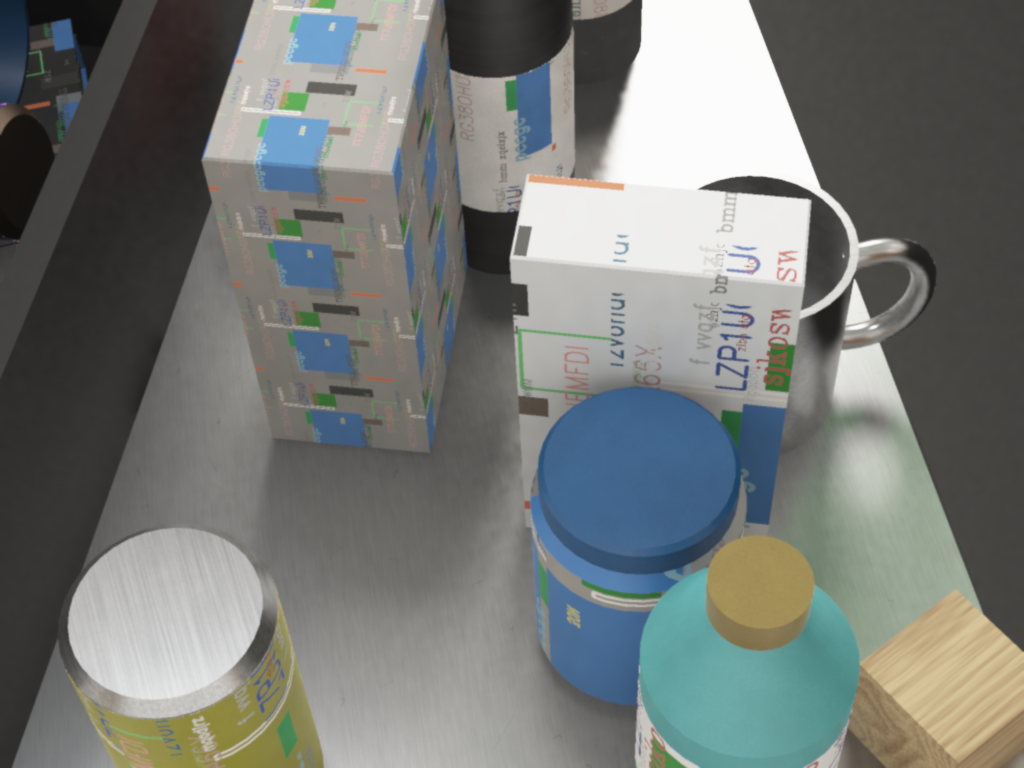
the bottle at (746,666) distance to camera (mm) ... 511
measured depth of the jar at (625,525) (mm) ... 565
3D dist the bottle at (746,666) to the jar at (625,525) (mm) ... 72
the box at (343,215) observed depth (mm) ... 601
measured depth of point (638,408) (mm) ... 592
